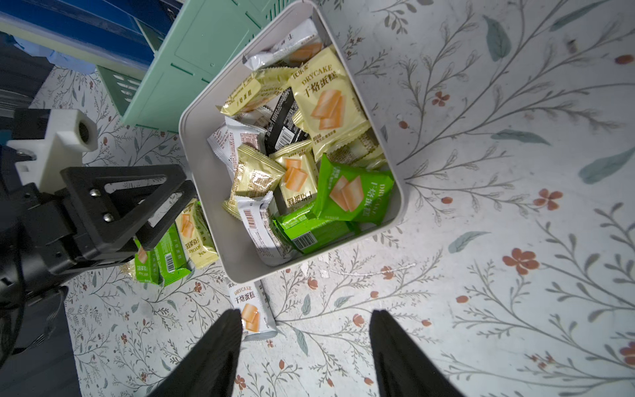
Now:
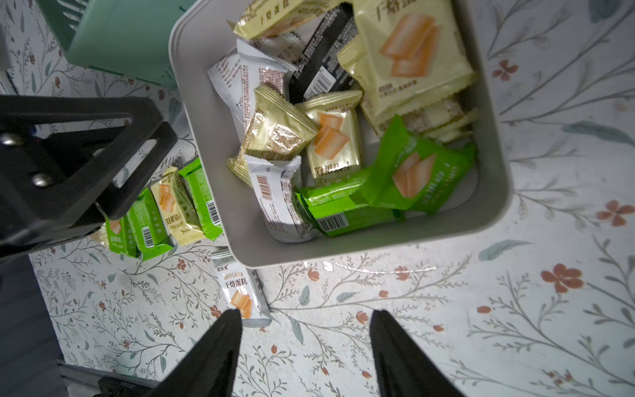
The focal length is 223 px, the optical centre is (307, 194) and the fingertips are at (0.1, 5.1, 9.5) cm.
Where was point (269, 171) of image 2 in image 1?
[252, 205]
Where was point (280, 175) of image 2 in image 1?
[259, 207]
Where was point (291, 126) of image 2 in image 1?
[265, 170]
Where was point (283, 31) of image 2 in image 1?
[257, 106]
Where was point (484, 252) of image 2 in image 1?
[452, 245]
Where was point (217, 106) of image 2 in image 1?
[215, 163]
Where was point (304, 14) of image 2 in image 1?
[266, 95]
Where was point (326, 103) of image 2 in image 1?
[290, 151]
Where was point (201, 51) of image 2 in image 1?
[202, 126]
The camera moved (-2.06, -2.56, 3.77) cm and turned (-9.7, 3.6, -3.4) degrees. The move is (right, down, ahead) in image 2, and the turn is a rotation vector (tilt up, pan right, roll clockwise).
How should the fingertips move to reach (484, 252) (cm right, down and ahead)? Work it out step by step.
In image 1: (452, 245)
Lens distortion: small
With the camera's turn undone = (452, 245) rotated by (9.7, -3.6, 3.4) degrees = (427, 213)
Disparity in x = 427 - 484 = -57 px
Pixels from centre = 427 - 307 = 120 px
Depth = (focal length · move right - pixels from centre · move ahead) / disparity = (223 · (-2.06) - 120 · 3.77) / (-57) = (-459.38 - 452.4) / (-57) = -911.78 / (-57) = 16.0 cm
Right of the camera ≈ 12.7 cm
Down from the camera ≈ 3.9 cm
From the fingertips = (right, down, depth) - fingertips = (12.7, 3.9, 16.0) - (0.1, 5.1, 9.5) = (12.6, -1.2, 6.5) cm
Is that point where the fingertips would close? no
